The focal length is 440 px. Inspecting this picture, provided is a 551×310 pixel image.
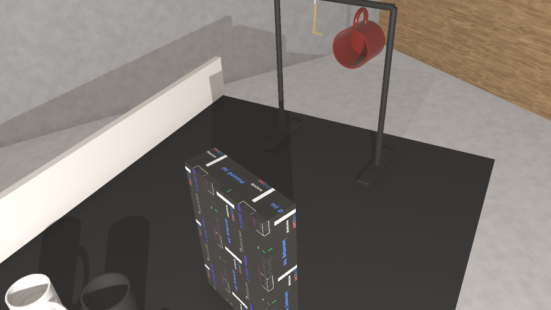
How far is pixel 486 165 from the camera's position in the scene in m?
1.10

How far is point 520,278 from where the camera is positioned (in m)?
1.82

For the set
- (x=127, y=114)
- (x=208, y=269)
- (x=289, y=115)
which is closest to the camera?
(x=208, y=269)

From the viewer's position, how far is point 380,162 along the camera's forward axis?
1112 mm

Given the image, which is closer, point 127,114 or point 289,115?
point 127,114

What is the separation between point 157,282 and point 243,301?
0.21 m

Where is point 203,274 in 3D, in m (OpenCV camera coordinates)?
(-0.140, 0.231, 0.863)

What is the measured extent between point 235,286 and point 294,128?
2.002ft

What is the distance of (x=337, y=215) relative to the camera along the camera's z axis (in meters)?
0.98

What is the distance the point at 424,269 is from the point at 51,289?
662 millimetres

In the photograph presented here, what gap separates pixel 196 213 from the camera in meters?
0.73

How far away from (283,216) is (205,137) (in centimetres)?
72.2

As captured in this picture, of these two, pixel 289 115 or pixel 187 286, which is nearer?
pixel 187 286

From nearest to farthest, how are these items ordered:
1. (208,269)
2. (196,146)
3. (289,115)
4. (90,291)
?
1. (90,291)
2. (208,269)
3. (196,146)
4. (289,115)

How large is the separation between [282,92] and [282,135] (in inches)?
5.13

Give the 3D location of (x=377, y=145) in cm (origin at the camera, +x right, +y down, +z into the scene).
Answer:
(24.5, -2.3, 106.3)

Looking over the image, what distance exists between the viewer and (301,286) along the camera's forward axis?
82.9 cm

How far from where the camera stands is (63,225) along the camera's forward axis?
3.254 feet

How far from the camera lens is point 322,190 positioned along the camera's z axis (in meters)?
1.05

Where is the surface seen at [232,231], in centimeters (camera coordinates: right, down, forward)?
(-6.2, 11.1, 64.7)

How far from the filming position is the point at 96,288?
2.444 ft

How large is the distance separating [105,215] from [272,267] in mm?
550

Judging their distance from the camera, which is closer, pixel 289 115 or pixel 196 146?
pixel 196 146
